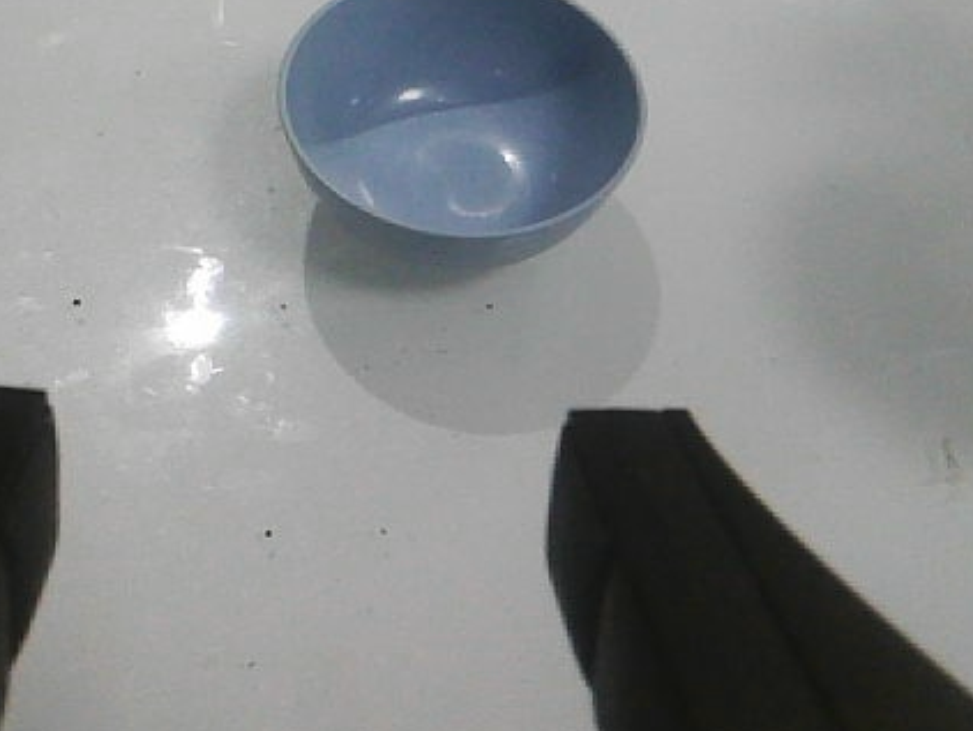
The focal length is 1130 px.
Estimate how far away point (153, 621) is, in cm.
35.9
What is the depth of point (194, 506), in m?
0.381
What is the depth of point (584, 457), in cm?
10.3
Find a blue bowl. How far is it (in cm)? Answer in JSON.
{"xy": [464, 114], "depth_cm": 47.8}
